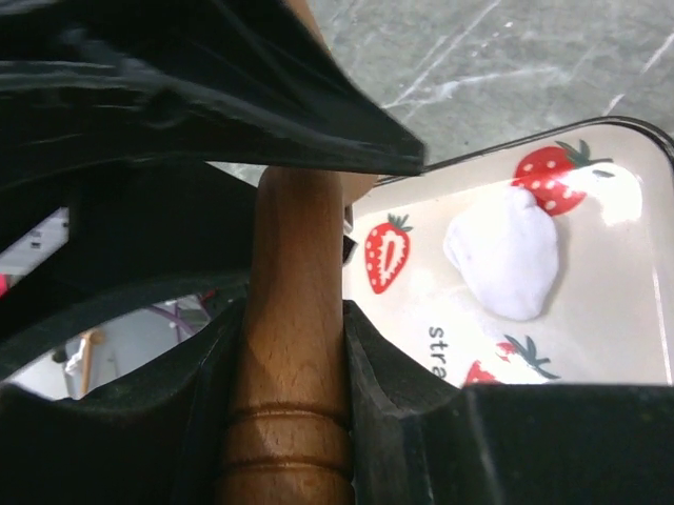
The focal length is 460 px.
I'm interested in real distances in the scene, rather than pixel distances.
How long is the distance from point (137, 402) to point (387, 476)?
0.121 feet

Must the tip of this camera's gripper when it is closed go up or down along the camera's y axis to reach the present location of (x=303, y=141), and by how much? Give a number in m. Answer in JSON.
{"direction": "up", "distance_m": 0.044}

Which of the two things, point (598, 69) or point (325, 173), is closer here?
point (325, 173)

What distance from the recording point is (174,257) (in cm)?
13.6

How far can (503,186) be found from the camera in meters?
0.32

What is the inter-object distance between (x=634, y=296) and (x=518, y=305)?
6.4cm

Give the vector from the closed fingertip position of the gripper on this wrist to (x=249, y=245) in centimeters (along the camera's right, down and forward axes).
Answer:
(-1.6, -2.0, 0.2)

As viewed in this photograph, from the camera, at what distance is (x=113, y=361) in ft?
2.44

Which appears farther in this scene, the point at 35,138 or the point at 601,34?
the point at 601,34

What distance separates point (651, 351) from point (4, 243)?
0.995ft

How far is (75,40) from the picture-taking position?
77mm

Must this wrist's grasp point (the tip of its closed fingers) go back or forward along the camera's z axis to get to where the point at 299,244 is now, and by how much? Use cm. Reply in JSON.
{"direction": "back", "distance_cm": 2.7}

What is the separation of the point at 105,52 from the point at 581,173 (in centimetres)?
29.1

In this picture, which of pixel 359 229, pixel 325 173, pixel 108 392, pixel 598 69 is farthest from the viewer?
pixel 359 229

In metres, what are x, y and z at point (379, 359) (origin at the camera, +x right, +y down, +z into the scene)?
(0.008, 0.022, 0.093)

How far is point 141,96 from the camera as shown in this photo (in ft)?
0.26

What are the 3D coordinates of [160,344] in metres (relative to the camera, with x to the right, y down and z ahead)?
(-0.253, 0.132, 0.641)

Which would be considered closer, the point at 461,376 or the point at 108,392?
the point at 108,392

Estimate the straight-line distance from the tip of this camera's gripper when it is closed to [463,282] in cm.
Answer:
21.8

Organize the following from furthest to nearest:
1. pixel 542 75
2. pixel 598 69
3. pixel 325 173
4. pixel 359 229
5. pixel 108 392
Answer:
pixel 359 229, pixel 542 75, pixel 598 69, pixel 325 173, pixel 108 392

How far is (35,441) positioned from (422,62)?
0.40 meters

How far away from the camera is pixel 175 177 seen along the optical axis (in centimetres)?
15.6

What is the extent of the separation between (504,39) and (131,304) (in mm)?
326

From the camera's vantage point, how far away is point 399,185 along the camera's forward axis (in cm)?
38.7

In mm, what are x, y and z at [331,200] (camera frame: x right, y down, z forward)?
(-2, -15, 136)

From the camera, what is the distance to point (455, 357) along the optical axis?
33.9 centimetres

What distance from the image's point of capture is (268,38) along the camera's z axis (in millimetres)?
116
